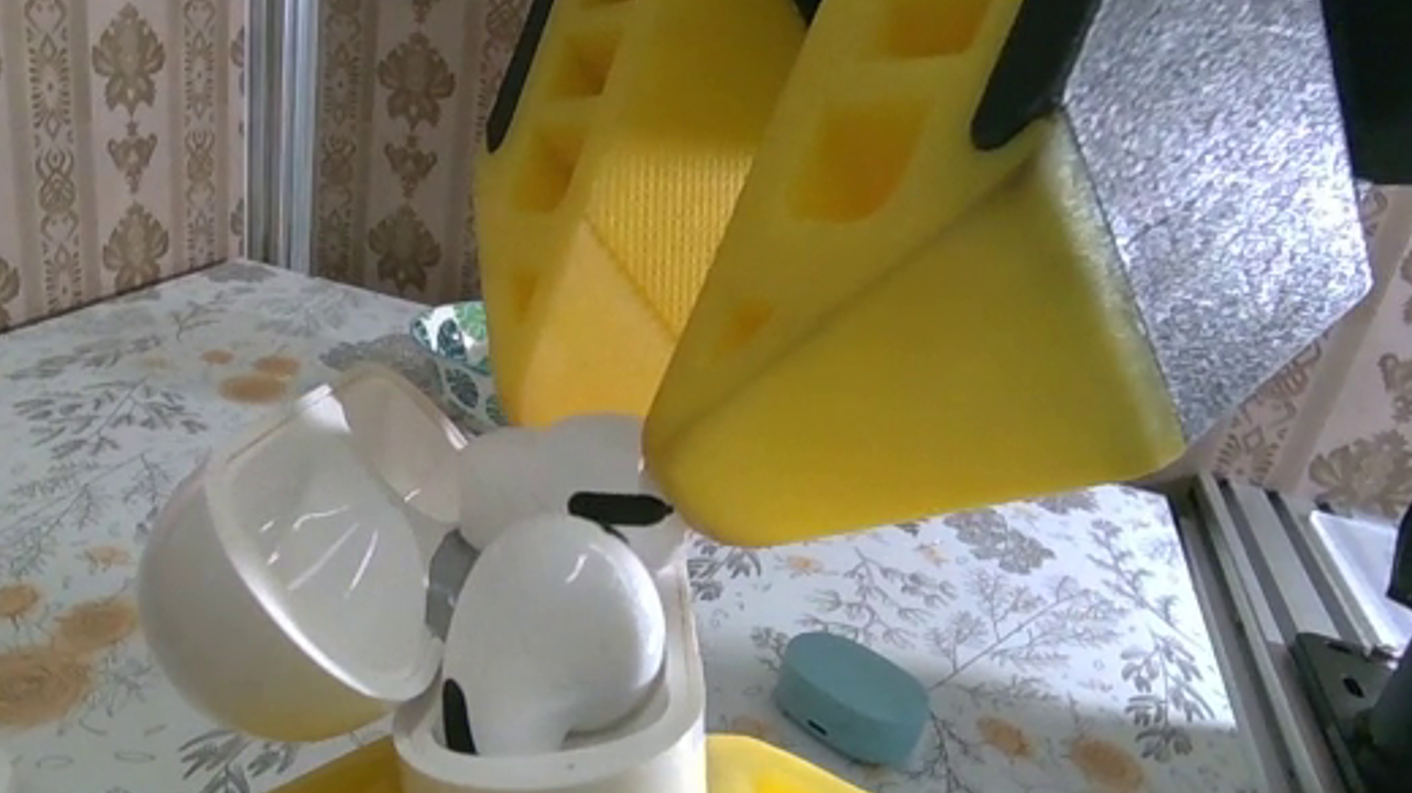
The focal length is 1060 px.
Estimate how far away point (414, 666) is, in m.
0.070
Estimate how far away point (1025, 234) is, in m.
0.069
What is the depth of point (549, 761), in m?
0.065
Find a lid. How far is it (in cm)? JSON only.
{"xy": [283, 590], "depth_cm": 6.4}
